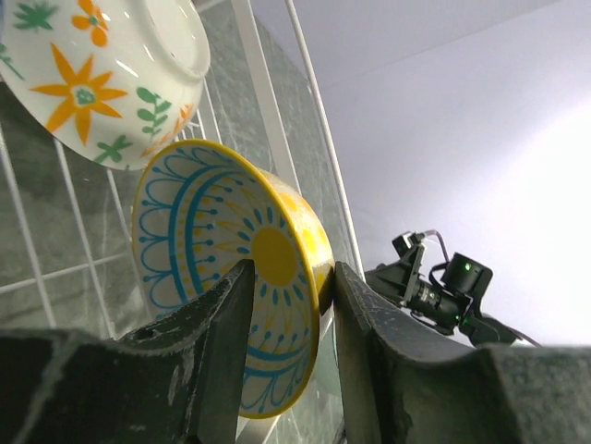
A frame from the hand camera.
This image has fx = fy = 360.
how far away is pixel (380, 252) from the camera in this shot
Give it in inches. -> 36.6 in
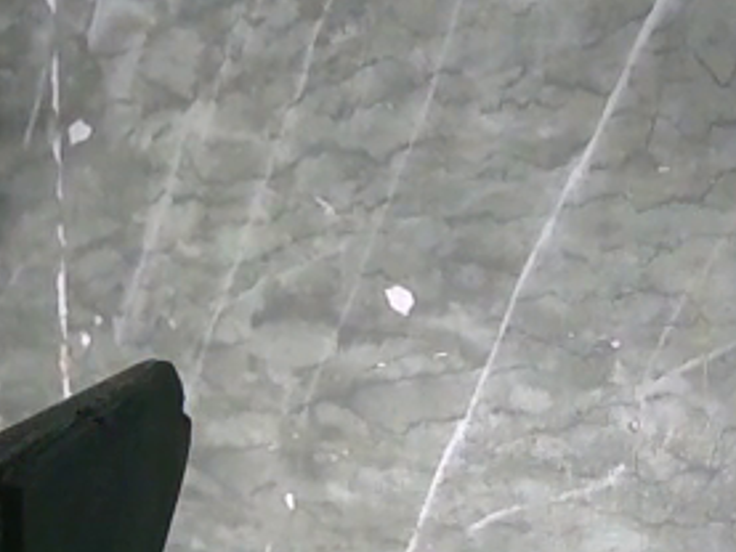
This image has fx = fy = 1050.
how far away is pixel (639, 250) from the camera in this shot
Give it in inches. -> 8.5 in
